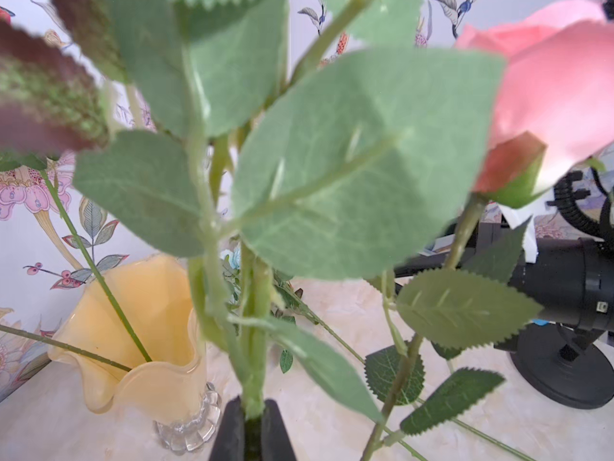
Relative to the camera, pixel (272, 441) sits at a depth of 3 inches.
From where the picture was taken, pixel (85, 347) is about 10 inches away.
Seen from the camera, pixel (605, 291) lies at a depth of 9 inches.
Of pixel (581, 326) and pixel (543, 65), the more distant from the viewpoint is pixel (581, 326).
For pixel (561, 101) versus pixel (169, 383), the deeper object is pixel (169, 383).
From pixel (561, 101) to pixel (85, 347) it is 14 inches.
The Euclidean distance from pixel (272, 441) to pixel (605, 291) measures 10 inches.
